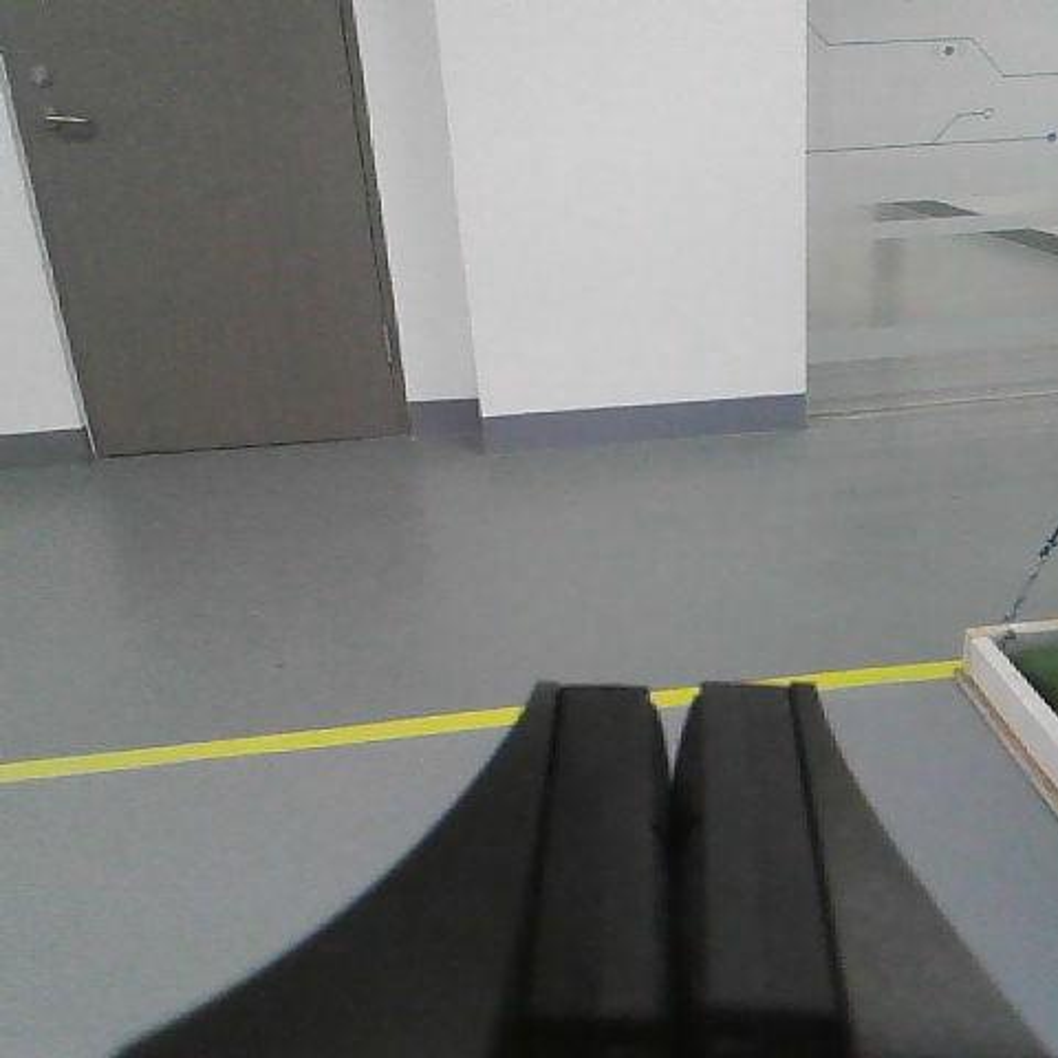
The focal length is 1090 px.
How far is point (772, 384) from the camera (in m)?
3.194
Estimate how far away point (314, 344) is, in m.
3.219
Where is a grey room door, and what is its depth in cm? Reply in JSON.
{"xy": [210, 221], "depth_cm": 307.1}
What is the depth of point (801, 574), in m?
2.277
